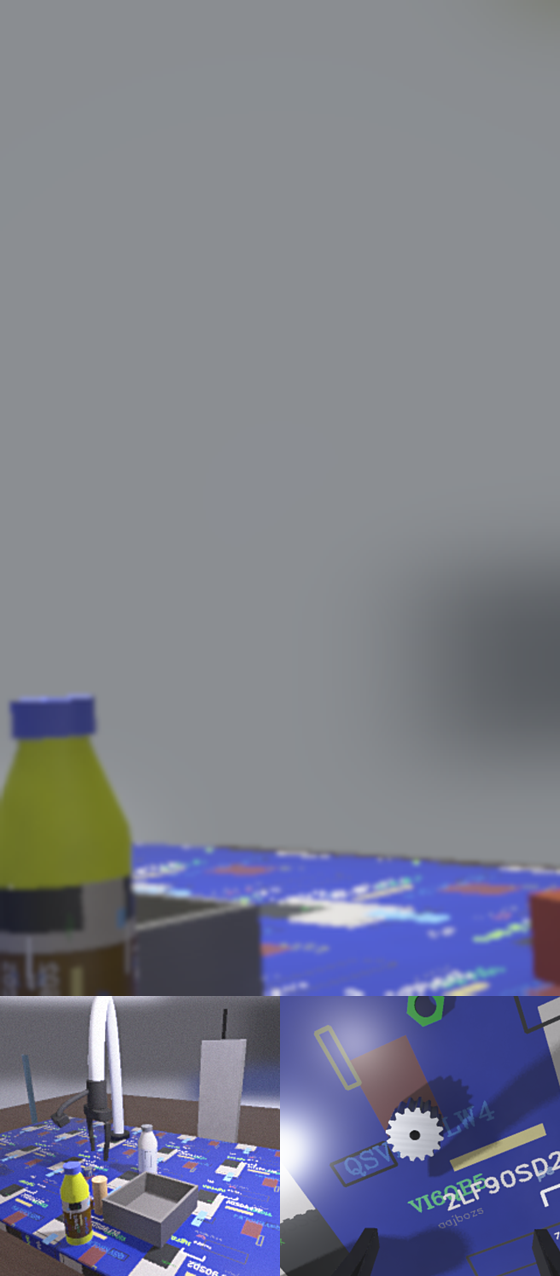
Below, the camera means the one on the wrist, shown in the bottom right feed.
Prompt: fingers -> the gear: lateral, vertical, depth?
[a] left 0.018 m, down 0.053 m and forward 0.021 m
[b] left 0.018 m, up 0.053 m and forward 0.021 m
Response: b

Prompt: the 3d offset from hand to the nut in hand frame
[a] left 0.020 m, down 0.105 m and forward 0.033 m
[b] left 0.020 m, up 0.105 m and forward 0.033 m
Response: b

